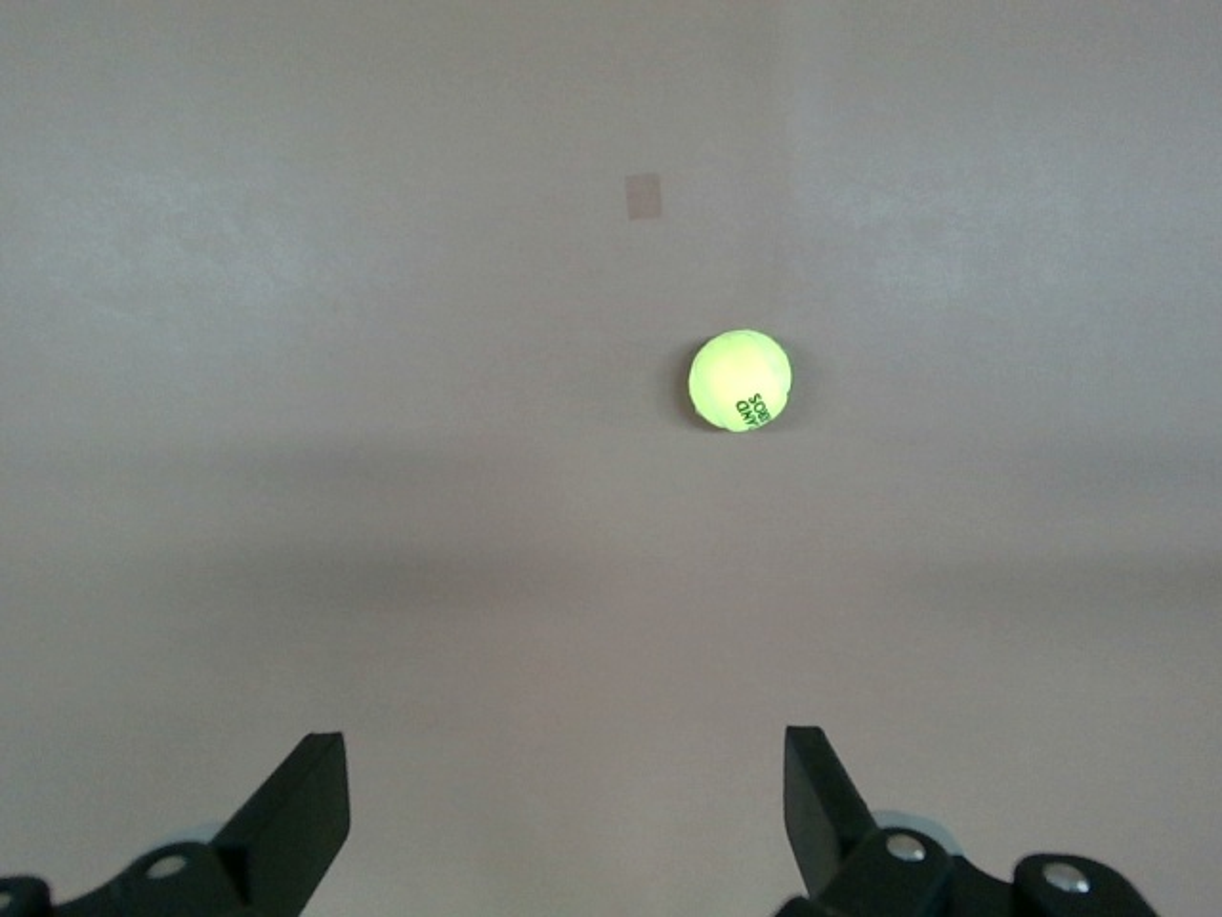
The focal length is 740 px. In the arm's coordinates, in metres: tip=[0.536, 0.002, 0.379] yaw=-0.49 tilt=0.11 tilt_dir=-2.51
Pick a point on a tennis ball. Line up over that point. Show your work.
Tennis ball: at (739, 377)
Spot straight below the gripper: (627, 455)
Offset right in the image ≈ 0.076 m
Offset up in the image ≈ 0.057 m
Image right, in the arm's axes = (cos(yaw), sin(yaw)) = (cos(-0.49), sin(-0.49)) = (0.882, -0.471)
Image up, in the arm's axes = (-sin(yaw), cos(yaw)) = (0.471, 0.882)
Move = offset right × image right + offset up × image up = 0.076 × (0.882, -0.471) + 0.057 × (0.471, 0.882) = (0.094, 0.014) m
Goal = tip + move = (0.536, 0.002) + (0.094, 0.014) = (0.630, 0.016) m
Distance to move = √(0.094² + 0.014²) = 0.095 m
Lined up before the move (within 0.02 m)? 0.095 ≥ 0.02, so no
